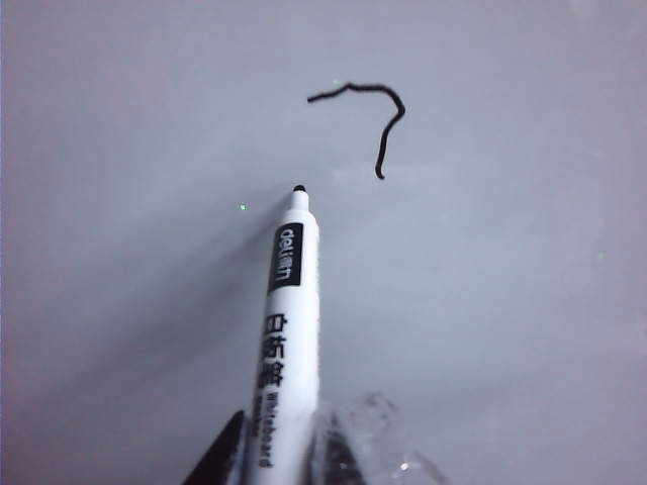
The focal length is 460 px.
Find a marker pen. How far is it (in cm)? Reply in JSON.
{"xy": [286, 389], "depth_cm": 9.5}
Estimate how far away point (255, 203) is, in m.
0.180
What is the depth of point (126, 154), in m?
0.186
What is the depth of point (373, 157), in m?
0.165
